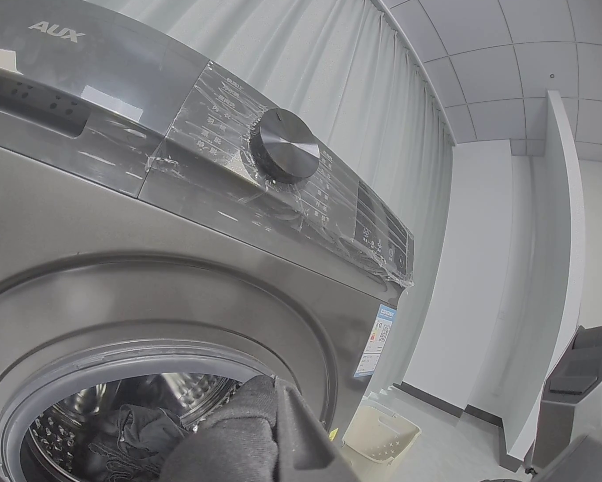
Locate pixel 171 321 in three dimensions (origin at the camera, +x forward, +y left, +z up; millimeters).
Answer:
(143, 94, -58)

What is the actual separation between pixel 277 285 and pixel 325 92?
43.16 inches

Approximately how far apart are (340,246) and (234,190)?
0.122 m

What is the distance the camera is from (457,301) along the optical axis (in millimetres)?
2030

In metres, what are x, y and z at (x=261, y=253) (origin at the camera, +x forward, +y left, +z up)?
(0.175, 0.031, -0.010)

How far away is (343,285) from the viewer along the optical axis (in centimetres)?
24.9

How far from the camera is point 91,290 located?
105mm

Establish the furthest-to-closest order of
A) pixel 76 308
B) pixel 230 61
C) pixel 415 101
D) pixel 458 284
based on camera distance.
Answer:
pixel 458 284, pixel 415 101, pixel 230 61, pixel 76 308

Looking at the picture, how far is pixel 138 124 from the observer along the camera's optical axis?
0.104 meters

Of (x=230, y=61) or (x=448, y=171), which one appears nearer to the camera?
(x=230, y=61)

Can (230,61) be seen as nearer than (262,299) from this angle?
No

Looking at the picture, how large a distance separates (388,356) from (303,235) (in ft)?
6.308

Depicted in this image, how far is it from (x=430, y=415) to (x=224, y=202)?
7.847 ft

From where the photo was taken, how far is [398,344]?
5.920ft

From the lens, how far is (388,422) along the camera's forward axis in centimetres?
71.7

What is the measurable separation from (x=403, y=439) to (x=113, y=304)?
3.354 feet

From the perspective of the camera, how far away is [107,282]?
112 millimetres

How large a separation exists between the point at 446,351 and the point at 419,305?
567mm

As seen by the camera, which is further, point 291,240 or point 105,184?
point 291,240

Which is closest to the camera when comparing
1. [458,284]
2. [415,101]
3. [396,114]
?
[396,114]

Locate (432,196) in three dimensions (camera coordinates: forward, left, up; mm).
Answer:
(1994, -1225, 421)

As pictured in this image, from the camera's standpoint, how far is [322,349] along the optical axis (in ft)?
0.806

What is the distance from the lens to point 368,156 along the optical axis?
47.88 inches
